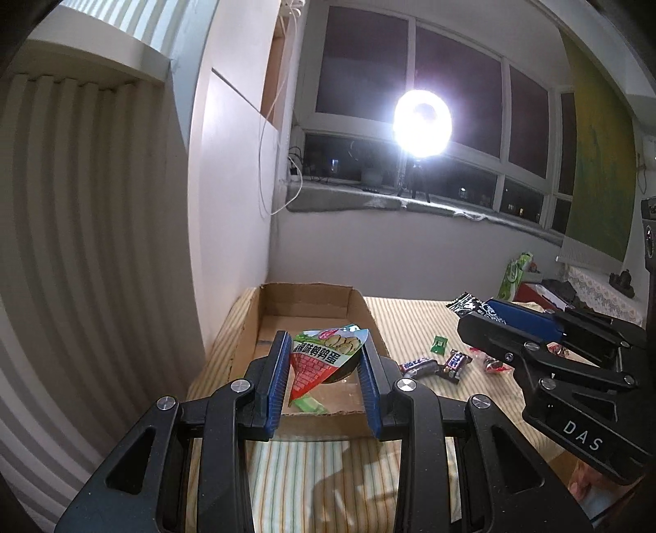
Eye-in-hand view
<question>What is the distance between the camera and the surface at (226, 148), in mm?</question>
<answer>Around 321 mm.</answer>
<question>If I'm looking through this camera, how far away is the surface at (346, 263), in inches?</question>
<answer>Looks like 36.6 in.</answer>
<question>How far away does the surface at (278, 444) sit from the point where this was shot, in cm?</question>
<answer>Roughly 20.5 cm from the viewpoint.</answer>
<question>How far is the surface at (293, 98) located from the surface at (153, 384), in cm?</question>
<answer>~110.8 cm</answer>
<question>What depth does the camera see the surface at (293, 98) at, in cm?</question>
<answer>I'd say 89.5 cm.</answer>
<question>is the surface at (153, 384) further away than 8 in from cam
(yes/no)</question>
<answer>yes</answer>
